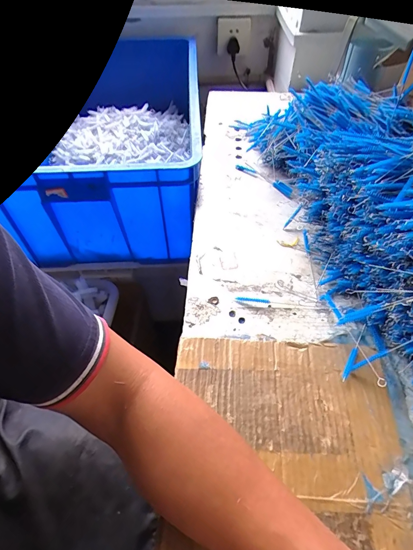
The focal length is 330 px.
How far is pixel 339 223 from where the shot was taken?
41.9 cm

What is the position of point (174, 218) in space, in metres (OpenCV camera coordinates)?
(-0.060, -0.106, 0.627)

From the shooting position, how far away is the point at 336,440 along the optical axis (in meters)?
0.325

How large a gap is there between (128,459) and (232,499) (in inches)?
3.47

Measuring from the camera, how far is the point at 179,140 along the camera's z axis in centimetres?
96.4

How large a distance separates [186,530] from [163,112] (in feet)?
3.567

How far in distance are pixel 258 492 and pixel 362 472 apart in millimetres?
119

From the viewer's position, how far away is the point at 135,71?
111.9 centimetres

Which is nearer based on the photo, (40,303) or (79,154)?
(40,303)

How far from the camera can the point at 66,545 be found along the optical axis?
0.352 meters

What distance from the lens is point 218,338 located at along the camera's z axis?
396 millimetres

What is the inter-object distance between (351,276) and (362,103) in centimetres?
29.7

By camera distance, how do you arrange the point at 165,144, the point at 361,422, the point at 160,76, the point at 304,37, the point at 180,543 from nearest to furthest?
1. the point at 180,543
2. the point at 361,422
3. the point at 304,37
4. the point at 165,144
5. the point at 160,76

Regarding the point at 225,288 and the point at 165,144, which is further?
the point at 165,144

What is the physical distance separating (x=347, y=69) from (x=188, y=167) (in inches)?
14.73

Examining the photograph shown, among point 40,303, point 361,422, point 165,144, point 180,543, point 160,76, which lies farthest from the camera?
point 160,76

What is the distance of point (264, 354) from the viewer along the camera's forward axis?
38.4cm

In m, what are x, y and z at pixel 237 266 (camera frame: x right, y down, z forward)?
(0.044, -0.011, 0.469)

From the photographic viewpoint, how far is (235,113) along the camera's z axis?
0.857 meters

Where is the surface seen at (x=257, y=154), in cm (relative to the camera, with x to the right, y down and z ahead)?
(9.6, -22.8, 63.2)

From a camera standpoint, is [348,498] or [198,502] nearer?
[198,502]

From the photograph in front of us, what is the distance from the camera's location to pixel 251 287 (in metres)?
0.444

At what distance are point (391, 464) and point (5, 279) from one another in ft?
1.204
